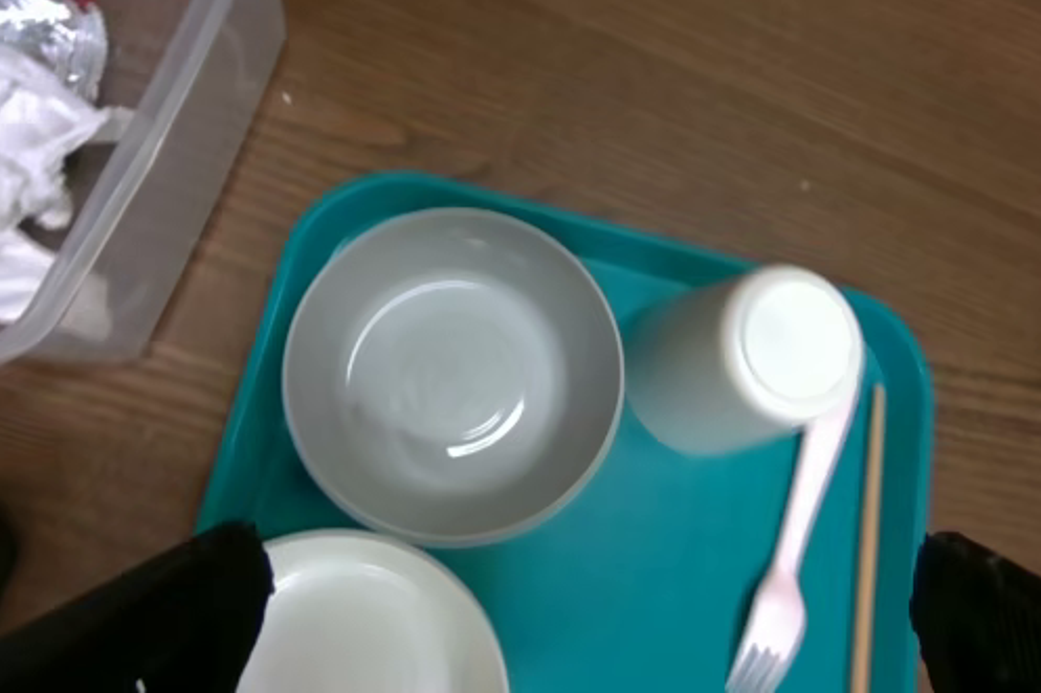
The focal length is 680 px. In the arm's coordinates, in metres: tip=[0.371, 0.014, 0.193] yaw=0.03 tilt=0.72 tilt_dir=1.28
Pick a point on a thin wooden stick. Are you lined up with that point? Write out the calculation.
Thin wooden stick: pixel (876, 398)
Going straight down, the gripper lands at: (466, 502)
Offset right in the image ~ 0.198 m
Offset up in the image ~ 0.047 m
Image right, in the arm's axes = (cos(yaw), sin(yaw)) = (cos(0.03), sin(0.03)) = (1.000, 0.030)
Image up, in the arm's axes = (-sin(yaw), cos(yaw)) = (-0.030, 1.000)
Move = offset right * image right + offset up * image up = 0.198 * (1.000, 0.030) + 0.047 * (-0.030, 1.000) = (0.197, 0.053) m
Goal = tip + move = (0.371, 0.014) + (0.197, 0.053) = (0.568, 0.067) m
Length of the move = sqrt(0.197**2 + 0.053**2) = 0.204 m
Lined up (within 0.02 m)? 0.204 >= 0.02, so no
